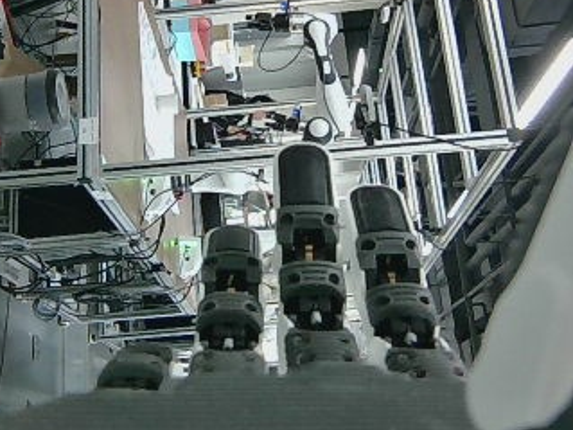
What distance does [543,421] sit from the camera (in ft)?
0.619

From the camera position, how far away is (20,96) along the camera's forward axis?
38.66 inches

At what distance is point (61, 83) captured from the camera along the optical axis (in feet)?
3.321

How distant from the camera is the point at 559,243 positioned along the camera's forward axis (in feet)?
0.645

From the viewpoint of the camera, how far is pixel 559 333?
19.2 centimetres

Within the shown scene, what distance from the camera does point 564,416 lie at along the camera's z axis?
0.188m

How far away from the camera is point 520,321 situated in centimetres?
19.6

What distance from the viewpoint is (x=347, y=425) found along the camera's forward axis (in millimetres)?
222

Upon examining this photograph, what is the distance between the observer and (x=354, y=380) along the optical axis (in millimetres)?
241
